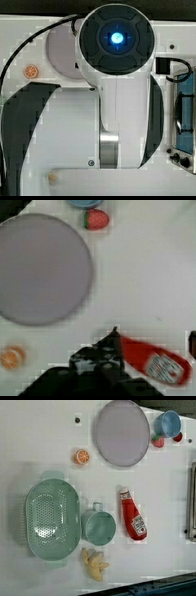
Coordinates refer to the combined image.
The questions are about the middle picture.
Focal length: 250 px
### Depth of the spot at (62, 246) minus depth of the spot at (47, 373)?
Roughly 46.5cm.

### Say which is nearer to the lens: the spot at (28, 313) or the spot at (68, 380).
The spot at (68, 380).

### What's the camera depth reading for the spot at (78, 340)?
Roughly 59.7cm.

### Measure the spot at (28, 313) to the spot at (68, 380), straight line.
Roughly 50.2cm.

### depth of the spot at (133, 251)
Roughly 59.6cm.

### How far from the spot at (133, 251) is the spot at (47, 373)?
Roughly 52.3cm.

